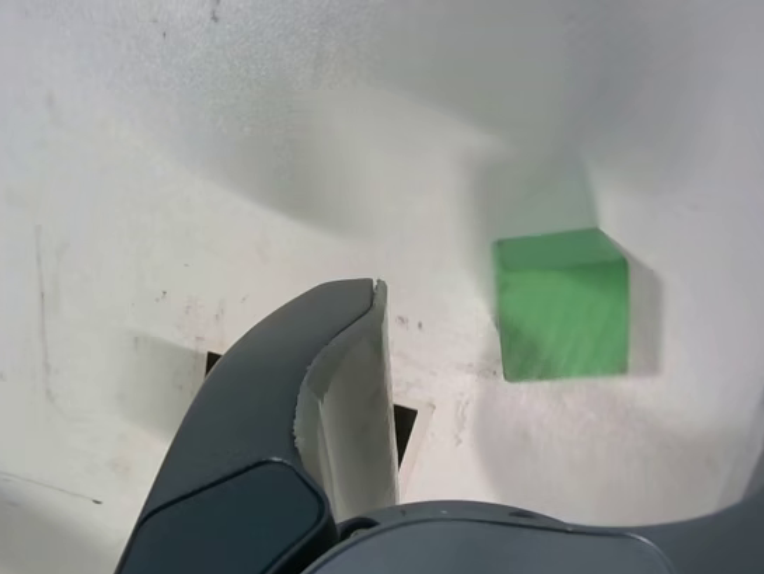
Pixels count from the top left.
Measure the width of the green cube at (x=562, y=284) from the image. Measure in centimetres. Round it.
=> 4 cm
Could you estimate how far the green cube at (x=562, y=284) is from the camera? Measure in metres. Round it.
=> 0.17 m
